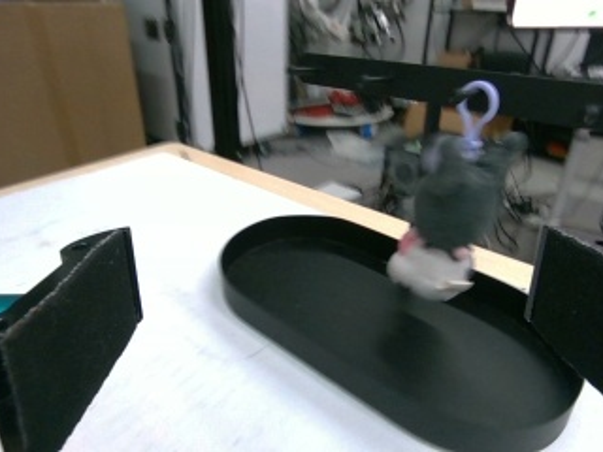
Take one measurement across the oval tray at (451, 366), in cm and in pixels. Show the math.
Actual size ~ 28.7 cm
Opposite edges: (220, 257), (572, 408)
Size in pixels = sqrt((572 - 220)**2 + (408 - 257)**2) = 383 px
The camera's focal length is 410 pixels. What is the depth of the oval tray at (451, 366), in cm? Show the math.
Distance from the camera = focal length * actual size / size in pixels = 410 * 28.7 / 383 = 30.7 cm
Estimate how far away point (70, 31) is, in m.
1.714
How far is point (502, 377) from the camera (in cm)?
28.7
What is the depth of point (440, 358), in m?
0.303
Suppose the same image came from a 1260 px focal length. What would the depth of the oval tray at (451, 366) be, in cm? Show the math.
Distance from the camera = focal length * actual size / size in pixels = 1260 * 28.7 / 383 = 94.4 cm
